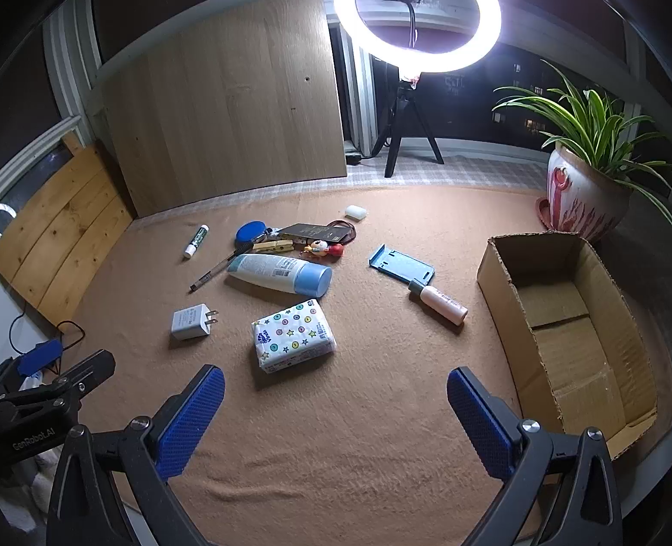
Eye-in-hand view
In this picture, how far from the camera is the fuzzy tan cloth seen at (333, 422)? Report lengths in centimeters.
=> roughly 21.0 centimeters
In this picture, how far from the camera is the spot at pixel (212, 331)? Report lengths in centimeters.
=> roughly 29.4 centimeters
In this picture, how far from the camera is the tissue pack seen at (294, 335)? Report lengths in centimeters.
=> roughly 24.5 centimeters
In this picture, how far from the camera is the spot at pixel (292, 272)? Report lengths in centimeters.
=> roughly 30.0 centimeters
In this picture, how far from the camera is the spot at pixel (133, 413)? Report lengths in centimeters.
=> roughly 22.1 centimeters
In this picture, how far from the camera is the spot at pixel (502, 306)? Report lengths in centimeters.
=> roughly 22.8 centimeters
